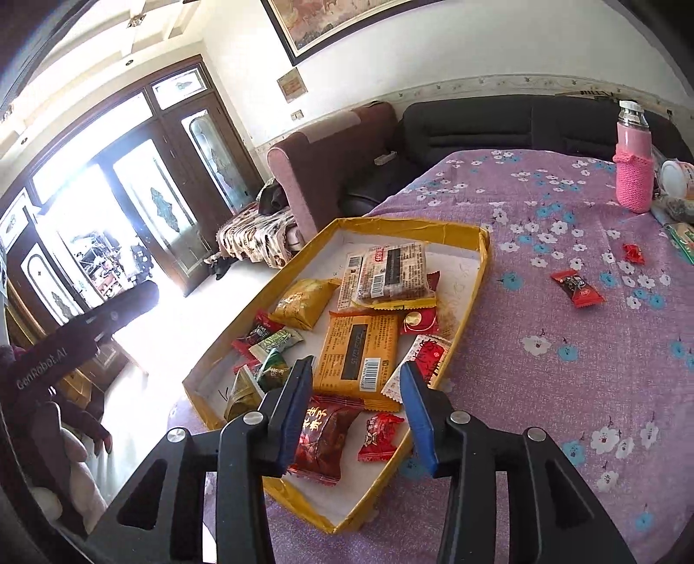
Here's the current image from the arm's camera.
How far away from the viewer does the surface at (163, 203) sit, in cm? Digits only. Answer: 226.0
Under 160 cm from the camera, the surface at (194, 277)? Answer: no
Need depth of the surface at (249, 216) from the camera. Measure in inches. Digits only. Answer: 90.2
